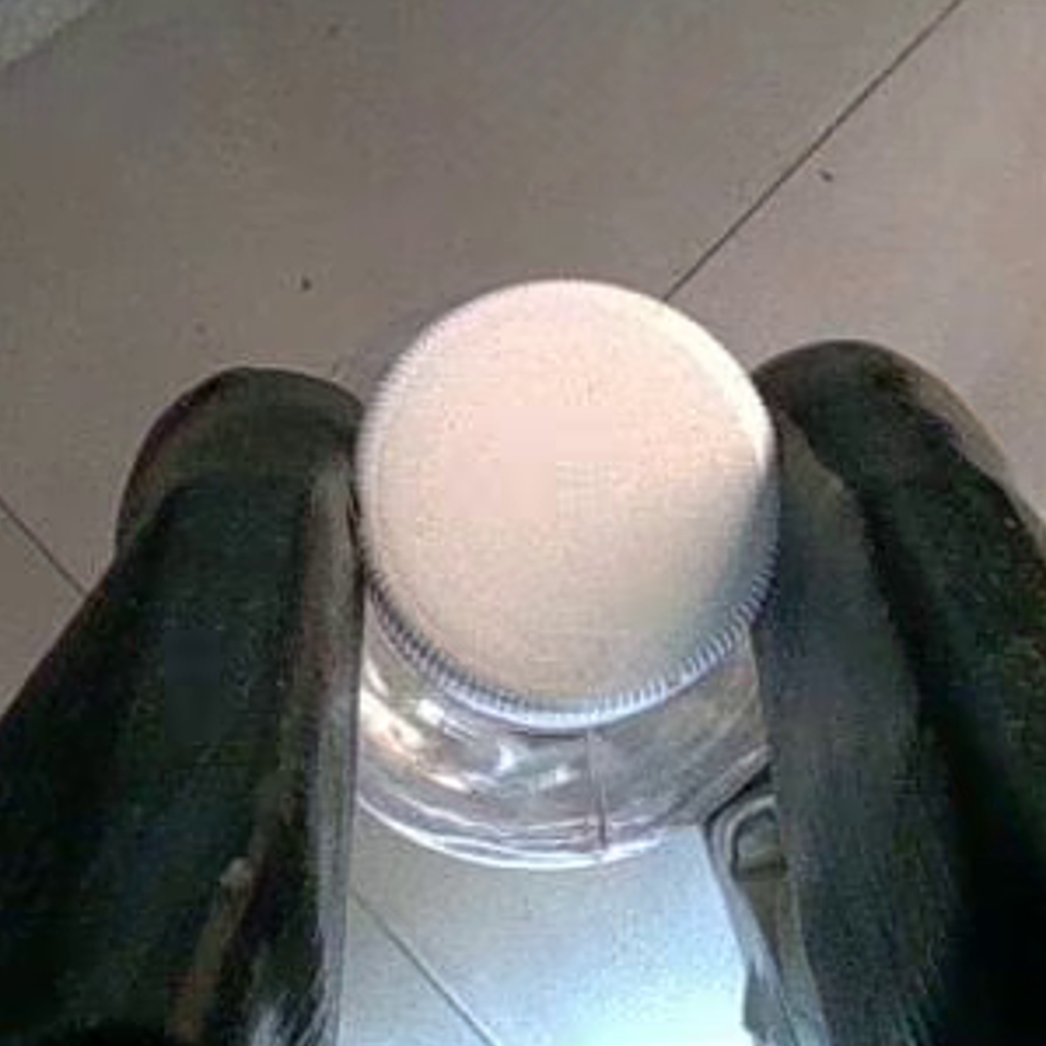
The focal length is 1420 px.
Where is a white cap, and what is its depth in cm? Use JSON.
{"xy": [564, 446], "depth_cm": 8.8}
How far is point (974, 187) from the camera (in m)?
0.617
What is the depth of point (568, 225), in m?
0.657
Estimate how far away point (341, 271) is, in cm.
68.3
